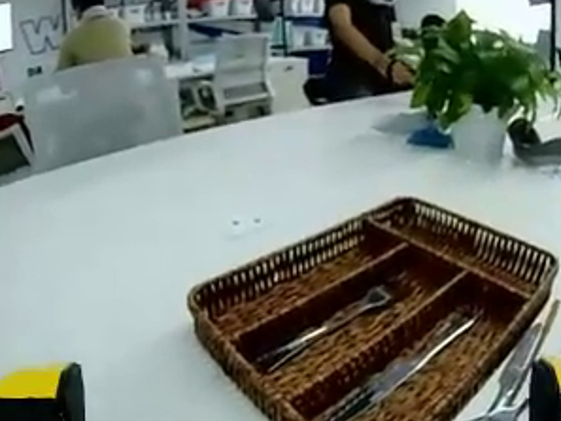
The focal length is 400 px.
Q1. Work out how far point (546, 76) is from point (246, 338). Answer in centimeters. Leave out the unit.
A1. 84.4

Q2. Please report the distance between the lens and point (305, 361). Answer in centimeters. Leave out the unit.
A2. 35.8

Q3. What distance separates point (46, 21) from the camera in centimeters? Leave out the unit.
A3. 381.6

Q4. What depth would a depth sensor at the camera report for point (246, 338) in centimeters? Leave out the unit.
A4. 34.8

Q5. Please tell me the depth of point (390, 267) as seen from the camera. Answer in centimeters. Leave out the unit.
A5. 45.1

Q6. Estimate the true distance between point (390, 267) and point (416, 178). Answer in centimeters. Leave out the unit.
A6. 35.6

